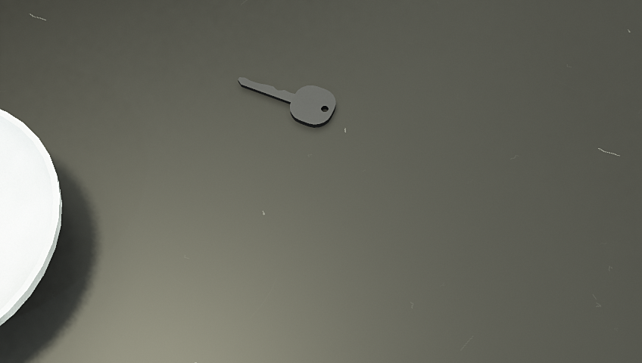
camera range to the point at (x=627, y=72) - 17.0 in
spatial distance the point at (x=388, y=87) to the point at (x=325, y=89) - 1.4 in
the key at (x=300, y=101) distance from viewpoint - 16.6 in
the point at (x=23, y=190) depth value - 15.5 in
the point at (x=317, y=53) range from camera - 17.3 in
